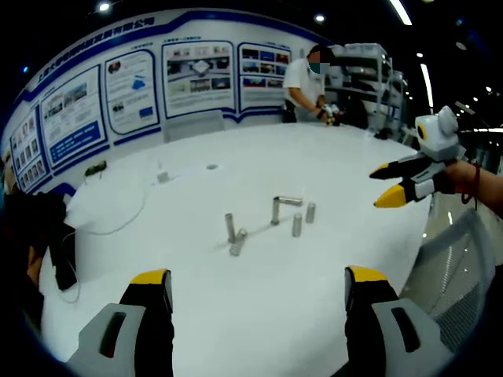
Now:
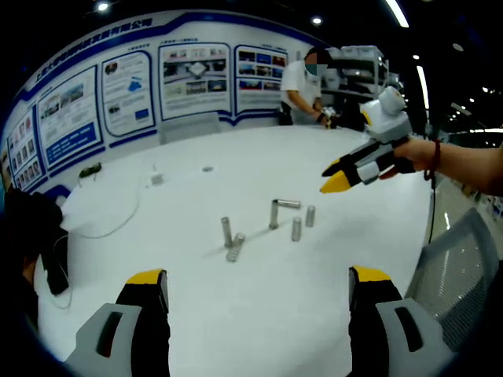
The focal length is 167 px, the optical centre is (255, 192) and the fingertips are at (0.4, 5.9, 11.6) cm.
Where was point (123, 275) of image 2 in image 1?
[130, 270]
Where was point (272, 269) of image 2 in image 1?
[273, 263]
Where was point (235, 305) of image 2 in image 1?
[237, 298]
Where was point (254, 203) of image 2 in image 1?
[256, 200]
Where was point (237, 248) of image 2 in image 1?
[240, 243]
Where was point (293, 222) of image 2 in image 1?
[294, 219]
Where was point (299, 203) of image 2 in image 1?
[300, 200]
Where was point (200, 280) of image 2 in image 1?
[204, 274]
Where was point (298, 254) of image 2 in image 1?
[298, 249]
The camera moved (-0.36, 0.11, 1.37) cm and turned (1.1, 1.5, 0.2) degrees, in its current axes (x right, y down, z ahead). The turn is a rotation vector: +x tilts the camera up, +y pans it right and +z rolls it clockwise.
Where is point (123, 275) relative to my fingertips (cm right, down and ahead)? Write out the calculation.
Same point in image 1: (130, 270)
Lens distortion: too large to triangulate
Depth ≈ 19.0 cm
Right of the camera ≈ -22.2 cm
Down from the camera ≈ 14.0 cm
Offset = (right, down, depth) - fingertips = (-22.2, 14.0, 19.0) - (0.4, 5.9, 11.6) = (-22.6, 8.1, 7.4) cm
Would closing now pinch that exact spot? no
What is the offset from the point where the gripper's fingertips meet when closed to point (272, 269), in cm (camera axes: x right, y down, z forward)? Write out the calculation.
Same point in image 1: (273, 263)
Lens distortion: small
Corrected for the turn = (273, 263) rotated by (-1.1, -1.5, -0.2) degrees = (269, 267)
Parallax in x = 269 - 272 = -3 px, too small to triangulate
Depth ≈ 22.6 cm
Right of the camera ≈ 2.5 cm
Down from the camera ≈ 11.4 cm
Offset = (right, down, depth) - fingertips = (2.5, 11.4, 22.6) - (0.4, 5.9, 11.6) = (2.1, 5.5, 11.0) cm
Would closing now pinch that exact spot? no
